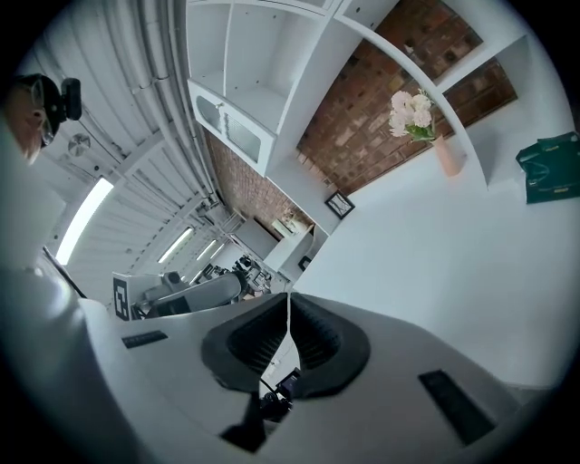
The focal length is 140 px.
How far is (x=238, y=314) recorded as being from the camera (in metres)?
0.065

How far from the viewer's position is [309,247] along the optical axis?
1.334 meters

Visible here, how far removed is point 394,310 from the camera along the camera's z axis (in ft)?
0.707

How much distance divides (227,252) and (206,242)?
2.539 feet

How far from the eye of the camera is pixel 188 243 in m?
3.712

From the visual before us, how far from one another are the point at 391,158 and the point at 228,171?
197.5 cm

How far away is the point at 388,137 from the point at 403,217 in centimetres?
36.5

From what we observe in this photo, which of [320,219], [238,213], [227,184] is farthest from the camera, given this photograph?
[238,213]

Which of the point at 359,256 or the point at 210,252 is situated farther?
the point at 210,252

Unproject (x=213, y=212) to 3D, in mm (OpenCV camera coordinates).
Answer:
(-2174, -429, 3552)

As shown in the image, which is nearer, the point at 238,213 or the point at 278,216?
the point at 278,216

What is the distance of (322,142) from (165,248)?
3996mm

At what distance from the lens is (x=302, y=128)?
57.1 cm

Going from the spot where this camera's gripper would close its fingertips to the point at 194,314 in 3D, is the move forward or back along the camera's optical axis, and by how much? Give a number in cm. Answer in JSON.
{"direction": "back", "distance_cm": 4.9}

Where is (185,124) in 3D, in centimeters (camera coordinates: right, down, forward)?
(-117.3, -115.0, 108.0)

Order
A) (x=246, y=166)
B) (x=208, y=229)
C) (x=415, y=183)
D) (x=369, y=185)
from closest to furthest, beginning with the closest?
(x=415, y=183), (x=369, y=185), (x=246, y=166), (x=208, y=229)

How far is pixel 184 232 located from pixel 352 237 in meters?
3.580

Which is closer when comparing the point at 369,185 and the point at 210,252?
the point at 369,185

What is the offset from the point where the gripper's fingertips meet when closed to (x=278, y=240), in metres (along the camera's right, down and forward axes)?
(-0.241, 0.212, 2.698)

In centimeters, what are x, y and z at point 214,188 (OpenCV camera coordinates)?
(-160.7, -81.7, 261.6)

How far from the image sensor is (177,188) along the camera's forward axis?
6.910ft

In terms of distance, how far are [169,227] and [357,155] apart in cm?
360.3

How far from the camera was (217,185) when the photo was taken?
2.758m

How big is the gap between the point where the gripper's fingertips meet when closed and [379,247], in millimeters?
405

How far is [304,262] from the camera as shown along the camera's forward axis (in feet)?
4.127

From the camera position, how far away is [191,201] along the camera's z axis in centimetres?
270.5

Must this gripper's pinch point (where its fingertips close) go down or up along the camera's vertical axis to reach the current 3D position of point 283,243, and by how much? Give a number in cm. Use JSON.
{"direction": "down", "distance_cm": 17.4}
